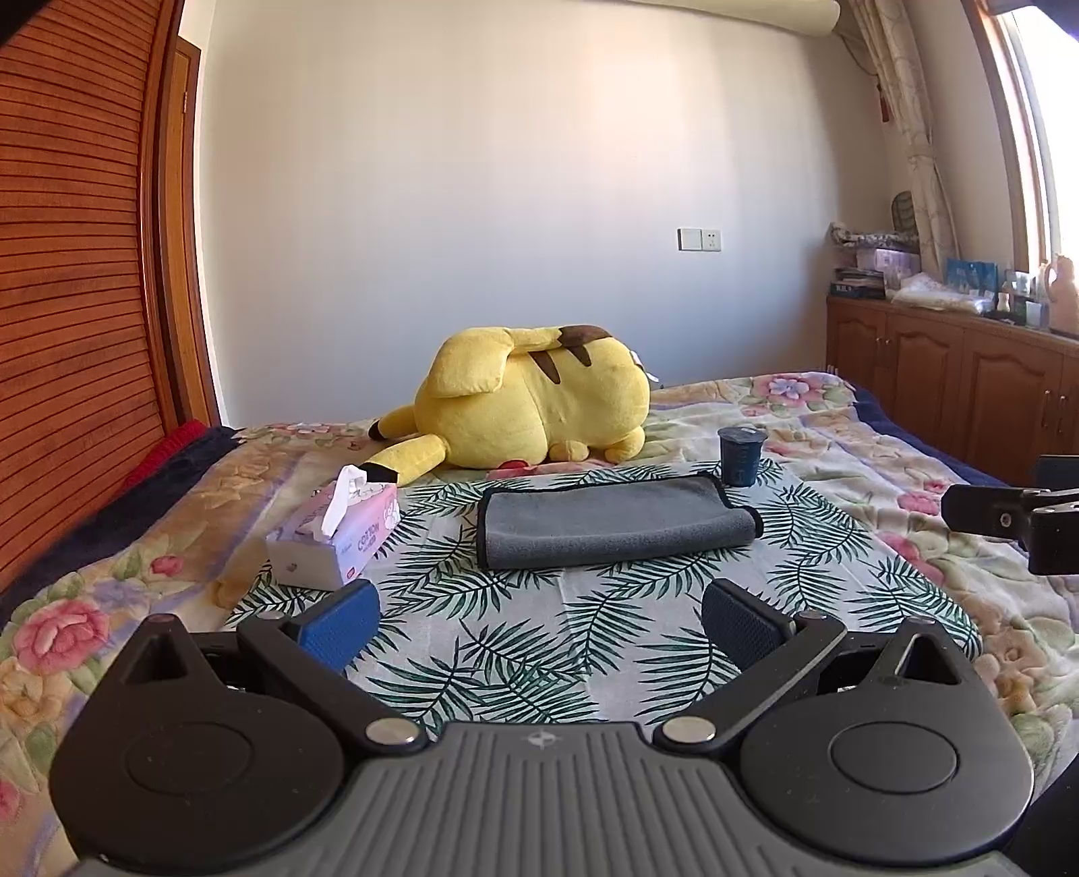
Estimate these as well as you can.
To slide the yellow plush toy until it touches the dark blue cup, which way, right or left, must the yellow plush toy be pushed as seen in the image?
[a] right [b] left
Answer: [a] right
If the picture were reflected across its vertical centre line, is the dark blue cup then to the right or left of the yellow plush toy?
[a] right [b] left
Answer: [b] left
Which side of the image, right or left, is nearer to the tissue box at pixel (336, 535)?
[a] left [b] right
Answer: [a] left
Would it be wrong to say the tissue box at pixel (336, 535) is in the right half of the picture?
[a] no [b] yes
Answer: [b] yes
